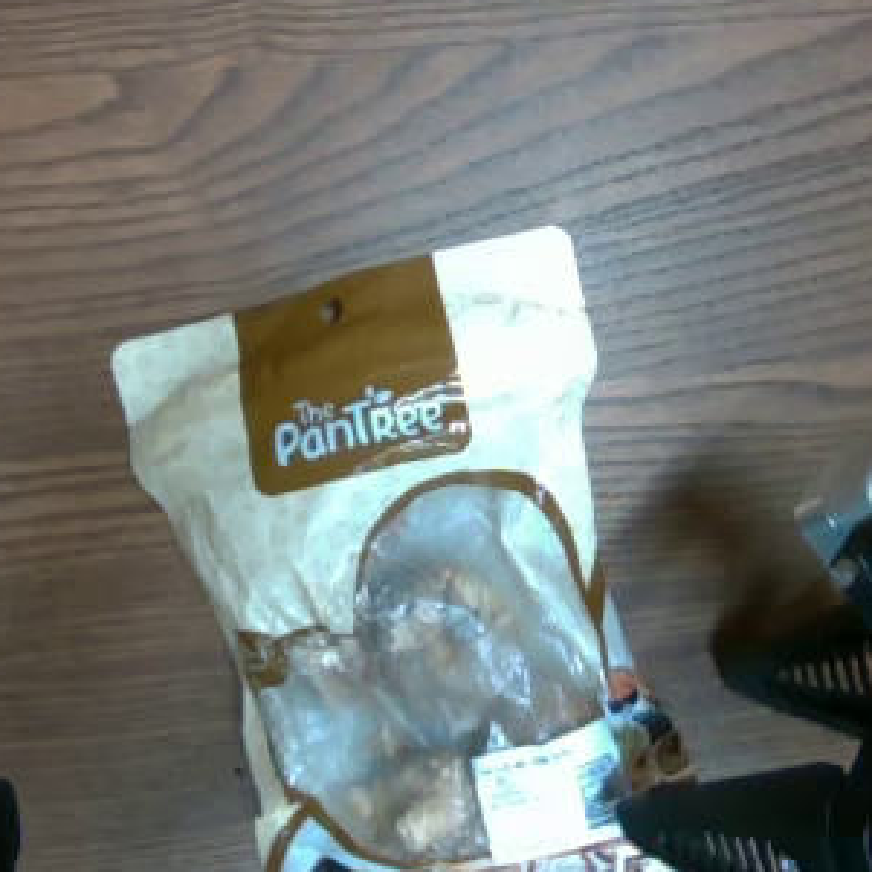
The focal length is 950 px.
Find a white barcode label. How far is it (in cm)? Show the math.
Location: (546, 783)
Opposite edges: (482, 811), (619, 777)
Span in pixels = √((619 - 482)² + (811 - 777)²) = 141 px
Physical span ≈ 4.6 cm
Distance = focal length · physical span / span in pixels = 950 · 4.6 / 141 = 31.0 cm
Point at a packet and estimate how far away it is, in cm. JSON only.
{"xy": [360, 459], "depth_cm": 29.1}
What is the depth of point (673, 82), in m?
0.328
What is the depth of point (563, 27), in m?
0.322
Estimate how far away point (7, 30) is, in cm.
30.3
